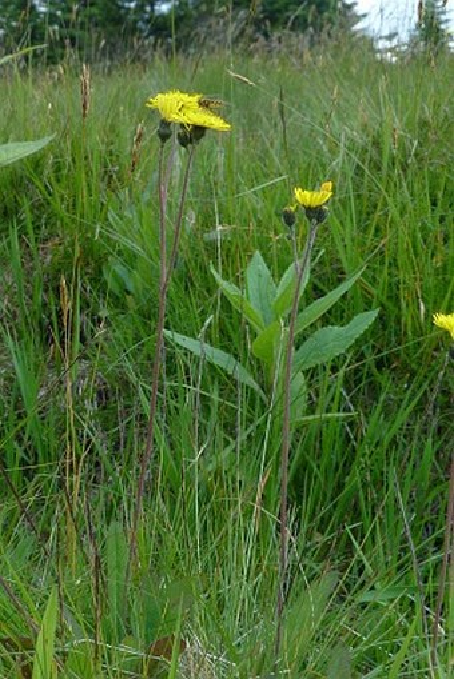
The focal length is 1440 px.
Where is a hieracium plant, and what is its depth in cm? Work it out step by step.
Pixel: (282, 342)
Edges: (278, 654), (294, 190)
Apparent span = √((294 − 278)² + (654 − 190)²) = 464 px
True span ≈ 32.1 cm
Depth = focal length × true span ÷ apparent span = 1440 × 32.1 ÷ 464 = 99.6 cm
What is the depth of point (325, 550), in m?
0.943
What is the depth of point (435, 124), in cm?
136.3
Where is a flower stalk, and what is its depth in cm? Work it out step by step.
Pixel: (315, 218)
Edges: (275, 662), (307, 194)
Apparent span = √((307 − 275)² + (662 − 194)²) = 469 px
True span ≈ 23.5 cm
Depth = focal length × true span ÷ apparent span = 1440 × 23.5 ÷ 469 = 72.2 cm
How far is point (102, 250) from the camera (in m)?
1.208
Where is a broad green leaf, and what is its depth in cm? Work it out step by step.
Pixel: (116, 578)
Edges: (116, 522), (116, 642)
Apparent span = 642 − 522 = 120 px
True span ≈ 6.8 cm
Depth = focal length × true span ÷ apparent span = 1440 × 6.8 ÷ 120 = 81.6 cm
